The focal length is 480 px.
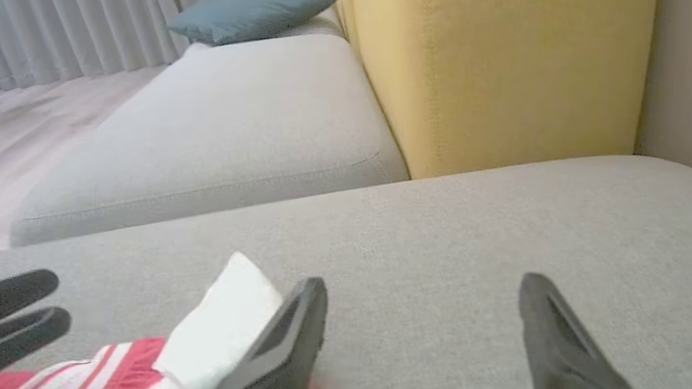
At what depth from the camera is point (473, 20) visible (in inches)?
21.69

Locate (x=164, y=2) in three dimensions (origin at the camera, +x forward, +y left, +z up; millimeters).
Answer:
(3649, 1227, 1306)

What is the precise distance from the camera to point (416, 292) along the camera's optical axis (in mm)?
322

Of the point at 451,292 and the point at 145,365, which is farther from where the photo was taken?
the point at 451,292

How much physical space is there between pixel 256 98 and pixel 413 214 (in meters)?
0.591

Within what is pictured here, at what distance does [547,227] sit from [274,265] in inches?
8.73

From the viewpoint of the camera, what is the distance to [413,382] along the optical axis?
0.255m

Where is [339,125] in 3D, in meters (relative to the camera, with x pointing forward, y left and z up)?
(0.782, 0.008, 0.107)

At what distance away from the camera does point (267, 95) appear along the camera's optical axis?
96.2 cm

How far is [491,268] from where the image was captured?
13.16 inches

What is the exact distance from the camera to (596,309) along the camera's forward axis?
27.9 cm

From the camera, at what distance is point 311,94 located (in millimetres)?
942

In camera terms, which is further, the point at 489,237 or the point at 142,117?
the point at 142,117

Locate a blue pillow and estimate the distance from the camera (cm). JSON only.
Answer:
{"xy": [251, 10], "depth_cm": 173.4}

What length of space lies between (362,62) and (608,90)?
84.6 cm

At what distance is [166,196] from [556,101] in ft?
1.729

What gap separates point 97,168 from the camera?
2.472ft

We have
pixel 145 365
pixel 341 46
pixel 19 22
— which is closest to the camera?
pixel 145 365
